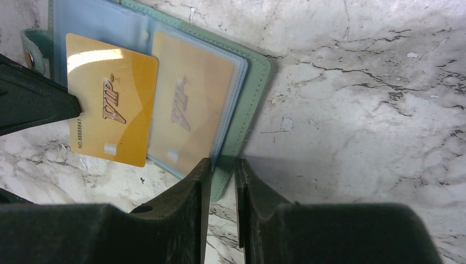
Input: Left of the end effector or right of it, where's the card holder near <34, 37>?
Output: left
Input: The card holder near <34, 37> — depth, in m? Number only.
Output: 0.167
